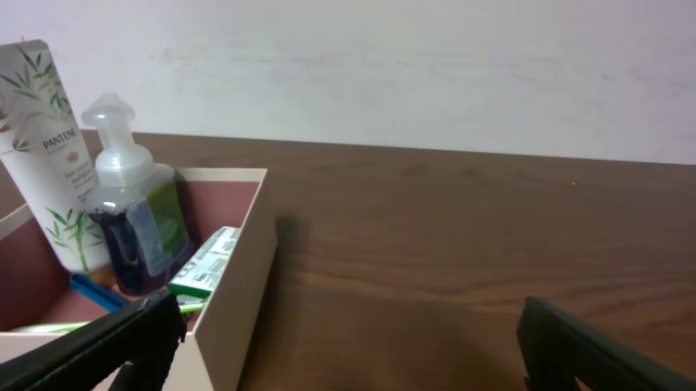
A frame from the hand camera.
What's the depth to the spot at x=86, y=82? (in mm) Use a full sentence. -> From where the picture was taken, the spot at x=86, y=82 is about 649 mm away.
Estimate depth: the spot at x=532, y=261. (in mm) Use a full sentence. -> The camera is separated from the spot at x=532, y=261 by 360 mm.
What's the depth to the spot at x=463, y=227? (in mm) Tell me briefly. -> The spot at x=463, y=227 sits 411 mm from the camera.
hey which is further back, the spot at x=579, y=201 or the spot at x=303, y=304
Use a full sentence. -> Comparing how far the spot at x=579, y=201 and the spot at x=303, y=304 are from the camera, the farther is the spot at x=579, y=201.
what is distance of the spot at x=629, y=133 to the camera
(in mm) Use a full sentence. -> From where the picture was taken, the spot at x=629, y=133 is about 536 mm away.
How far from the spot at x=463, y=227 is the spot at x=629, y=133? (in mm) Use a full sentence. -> The real-world distance between the spot at x=629, y=133 and the spot at x=463, y=227 is approximately 350 mm.
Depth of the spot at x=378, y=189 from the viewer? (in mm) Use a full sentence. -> Judging by eye, the spot at x=378, y=189 is 485 mm from the camera.
